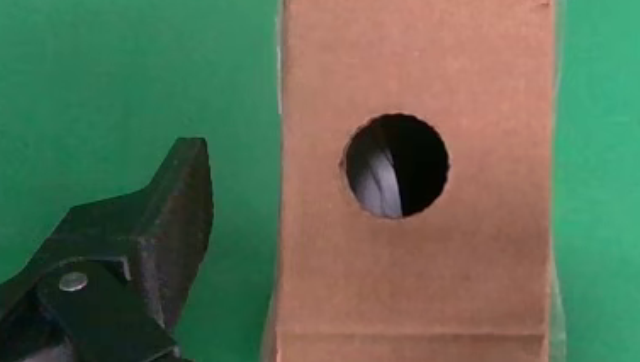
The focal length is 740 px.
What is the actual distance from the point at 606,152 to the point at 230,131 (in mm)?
201

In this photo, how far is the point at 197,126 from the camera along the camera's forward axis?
0.40 meters

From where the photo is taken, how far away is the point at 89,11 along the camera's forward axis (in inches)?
15.63

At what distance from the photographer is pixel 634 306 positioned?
1.269 feet

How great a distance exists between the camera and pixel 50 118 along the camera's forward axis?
15.76 inches

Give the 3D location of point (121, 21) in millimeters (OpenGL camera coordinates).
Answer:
(-103, 84, -396)

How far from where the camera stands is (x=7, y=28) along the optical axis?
400 millimetres

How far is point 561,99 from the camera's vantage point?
15.09 inches

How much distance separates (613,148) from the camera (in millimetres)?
384

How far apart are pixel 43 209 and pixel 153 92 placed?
0.08 metres

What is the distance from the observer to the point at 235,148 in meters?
0.40

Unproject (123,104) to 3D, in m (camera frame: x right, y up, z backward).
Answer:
(-0.101, 0.041, -0.398)

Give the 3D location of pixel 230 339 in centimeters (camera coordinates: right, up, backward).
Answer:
(-4.5, -8.1, -39.8)

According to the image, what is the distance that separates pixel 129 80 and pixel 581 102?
239mm

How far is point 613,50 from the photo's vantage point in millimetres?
381
